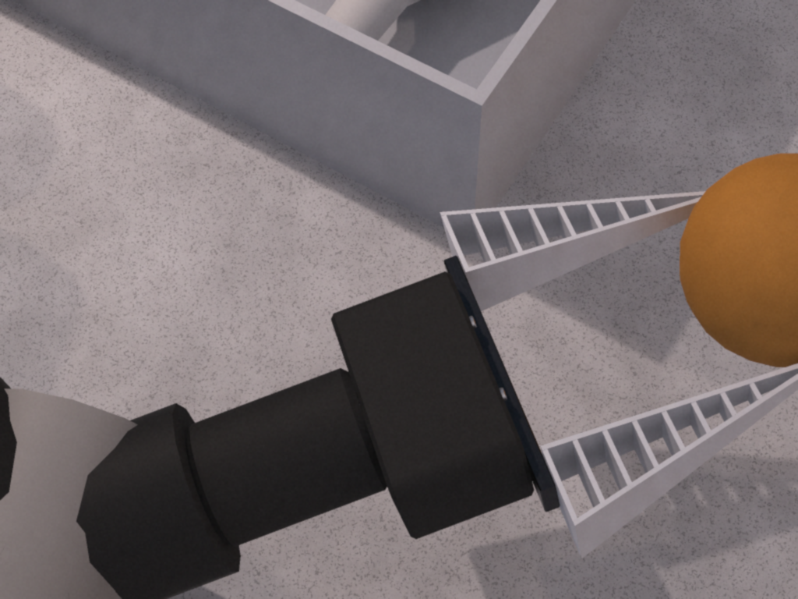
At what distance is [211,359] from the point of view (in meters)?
0.606

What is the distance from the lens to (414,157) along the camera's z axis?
593 mm

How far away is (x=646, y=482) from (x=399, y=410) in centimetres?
9.1

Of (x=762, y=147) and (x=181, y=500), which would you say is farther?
(x=762, y=147)

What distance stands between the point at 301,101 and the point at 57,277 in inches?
6.03

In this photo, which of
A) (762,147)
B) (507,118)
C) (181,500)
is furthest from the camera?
(762,147)

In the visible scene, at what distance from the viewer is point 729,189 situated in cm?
45.8

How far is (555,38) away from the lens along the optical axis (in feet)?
1.900

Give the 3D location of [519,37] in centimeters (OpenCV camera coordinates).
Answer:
(5.3, -11.4, 54.0)

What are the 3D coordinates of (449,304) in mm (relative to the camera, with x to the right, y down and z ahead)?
(19, 2, 472)

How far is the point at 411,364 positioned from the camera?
0.461 m

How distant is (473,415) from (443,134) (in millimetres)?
165

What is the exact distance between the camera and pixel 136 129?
66.7cm

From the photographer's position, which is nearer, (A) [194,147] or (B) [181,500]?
(B) [181,500]

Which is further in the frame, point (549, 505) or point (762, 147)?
point (762, 147)

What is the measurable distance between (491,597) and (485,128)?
20.8cm

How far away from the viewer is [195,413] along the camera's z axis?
59.3 cm

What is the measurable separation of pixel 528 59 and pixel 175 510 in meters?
0.256

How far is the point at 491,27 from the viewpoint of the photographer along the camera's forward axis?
0.688m

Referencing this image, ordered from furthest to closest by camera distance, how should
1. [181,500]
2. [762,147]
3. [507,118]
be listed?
1. [762,147]
2. [507,118]
3. [181,500]

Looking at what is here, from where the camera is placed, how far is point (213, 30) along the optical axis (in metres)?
0.602

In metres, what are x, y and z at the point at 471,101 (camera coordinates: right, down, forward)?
(0.031, -0.084, 0.526)

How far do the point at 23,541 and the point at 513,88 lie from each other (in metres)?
0.284
